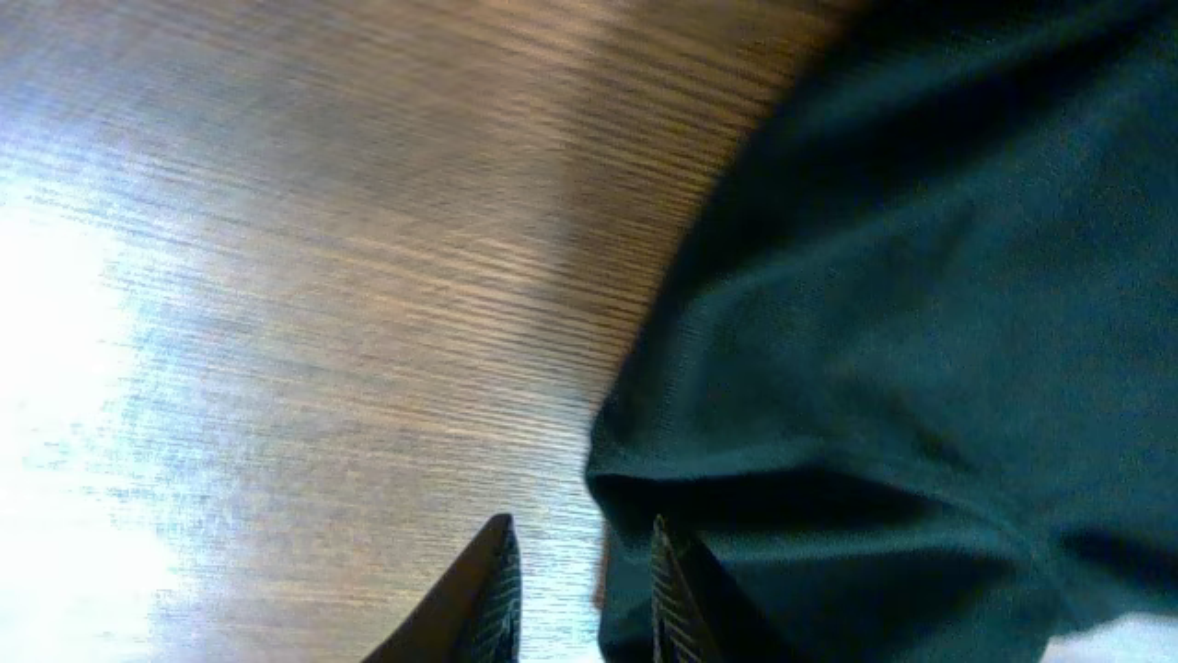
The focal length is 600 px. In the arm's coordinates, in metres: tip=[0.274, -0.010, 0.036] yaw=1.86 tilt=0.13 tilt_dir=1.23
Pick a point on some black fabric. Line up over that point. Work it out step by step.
Black fabric: at (889, 415)
Where the gripper would land: (565, 372)
Error right in the picture ≈ 0.079 m
Error up in the picture ≈ -0.014 m
Picture right, in the arm's axes = (cos(yaw), sin(yaw)) = (cos(1.86), sin(1.86)) = (-0.285, 0.958)
Picture up, in the arm's axes = (-sin(yaw), cos(yaw)) = (-0.958, -0.285)
Move = error right × picture right + error up × picture up = 0.079 × (-0.285, 0.958) + (-0.014) × (-0.958, -0.285) = (-0.009, 0.080) m
New position = tip + move = (0.274, -0.010) + (-0.009, 0.080) = (0.265, 0.070) m
Distance to move = √((-0.009)² + 0.080²) = 0.081 m
Lined up before the move (within 0.02 m)? 0.081 ≥ 0.02, so no
